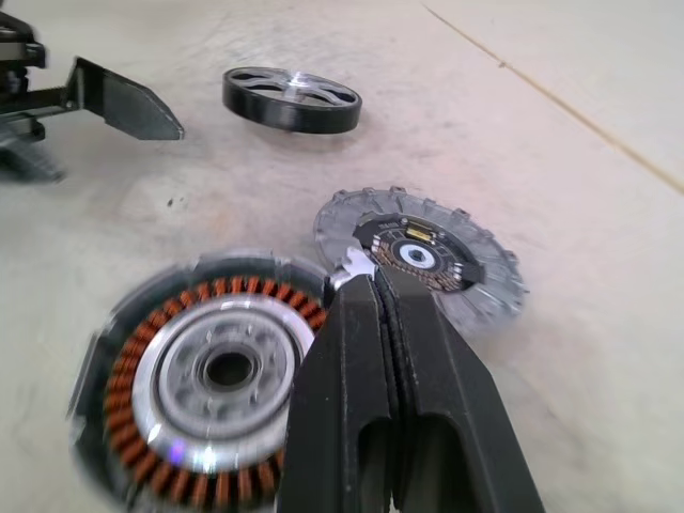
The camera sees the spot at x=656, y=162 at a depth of 23.8 cm.
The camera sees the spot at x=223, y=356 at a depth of 13.6 cm.
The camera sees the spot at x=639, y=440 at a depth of 13.9 cm.
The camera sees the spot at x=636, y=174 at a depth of 23.2 cm.
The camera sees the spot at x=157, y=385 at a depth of 12.8 cm.
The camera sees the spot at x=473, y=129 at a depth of 26.4 cm.
